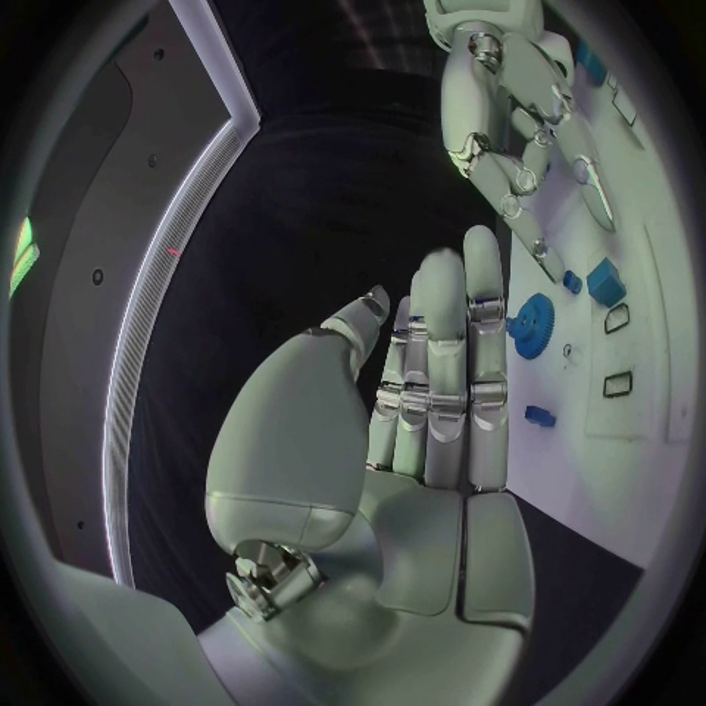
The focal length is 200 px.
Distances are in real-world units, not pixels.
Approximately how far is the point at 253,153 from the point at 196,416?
1.394 meters

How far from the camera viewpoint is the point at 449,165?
0.699 metres

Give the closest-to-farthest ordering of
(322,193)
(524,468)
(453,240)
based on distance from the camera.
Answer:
(524,468), (453,240), (322,193)

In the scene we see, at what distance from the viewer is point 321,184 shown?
777 millimetres

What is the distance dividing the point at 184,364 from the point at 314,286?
648mm

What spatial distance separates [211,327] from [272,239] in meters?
0.393

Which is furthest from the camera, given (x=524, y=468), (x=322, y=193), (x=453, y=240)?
(x=322, y=193)

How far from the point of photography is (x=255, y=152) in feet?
3.355

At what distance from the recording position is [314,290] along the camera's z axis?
0.652 m

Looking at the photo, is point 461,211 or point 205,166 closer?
point 461,211

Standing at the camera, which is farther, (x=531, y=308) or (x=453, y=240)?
(x=453, y=240)

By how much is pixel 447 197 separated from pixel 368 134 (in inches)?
22.60

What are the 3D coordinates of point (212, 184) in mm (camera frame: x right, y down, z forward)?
(-1003, -944, 976)

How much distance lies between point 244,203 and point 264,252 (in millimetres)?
399

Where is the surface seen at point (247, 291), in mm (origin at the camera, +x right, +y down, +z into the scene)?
(-427, -195, 701)

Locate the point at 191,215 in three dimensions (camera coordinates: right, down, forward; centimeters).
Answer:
(-106.3, -71.5, 90.2)

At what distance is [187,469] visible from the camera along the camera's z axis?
1.870 ft

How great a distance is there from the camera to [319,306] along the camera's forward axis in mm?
636

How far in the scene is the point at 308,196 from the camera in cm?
77.1

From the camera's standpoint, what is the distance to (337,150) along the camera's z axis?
0.832 metres

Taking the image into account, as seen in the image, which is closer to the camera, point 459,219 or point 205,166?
point 459,219

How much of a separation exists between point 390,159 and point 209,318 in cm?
99.3

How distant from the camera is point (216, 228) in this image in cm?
85.6
